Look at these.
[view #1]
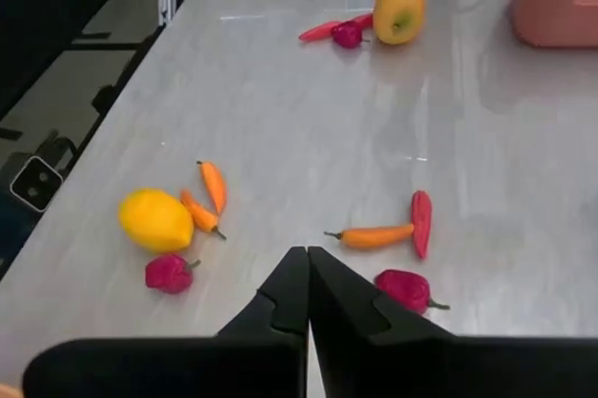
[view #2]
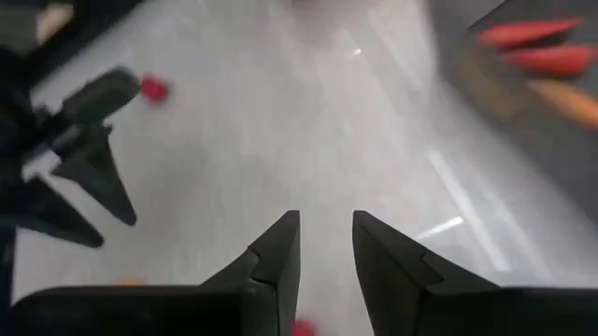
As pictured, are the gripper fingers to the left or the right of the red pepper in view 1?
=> left
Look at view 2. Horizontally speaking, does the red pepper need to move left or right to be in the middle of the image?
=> left
